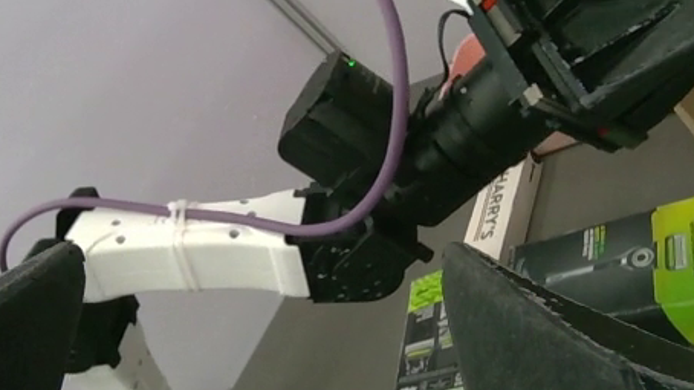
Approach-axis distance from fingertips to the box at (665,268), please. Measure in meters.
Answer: The box at (665,268): 0.151 m.
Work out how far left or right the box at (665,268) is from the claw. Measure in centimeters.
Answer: 29.7 cm to the right to line up with the box at (665,268).
